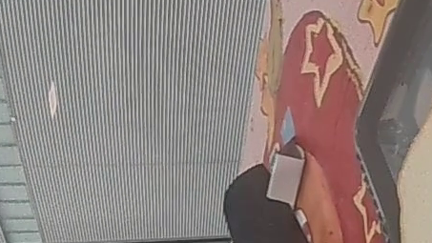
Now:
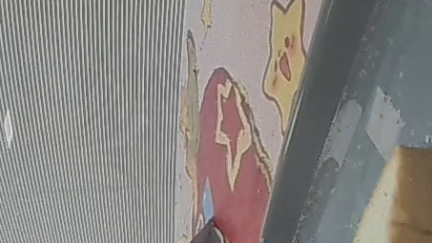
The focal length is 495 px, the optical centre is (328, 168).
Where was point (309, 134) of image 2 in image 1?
[400, 38]
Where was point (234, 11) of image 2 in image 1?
out of view
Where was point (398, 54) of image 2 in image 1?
out of view
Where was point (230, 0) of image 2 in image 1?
out of view
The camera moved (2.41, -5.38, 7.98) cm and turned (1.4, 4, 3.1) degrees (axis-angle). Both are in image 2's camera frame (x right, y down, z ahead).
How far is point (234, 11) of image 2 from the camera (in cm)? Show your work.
In image 1: out of view, so can't triangulate
Estimated depth ~ 29.9 cm
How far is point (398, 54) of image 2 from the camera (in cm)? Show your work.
In image 1: out of view, so can't triangulate
Estimated depth ~ 12.5 cm
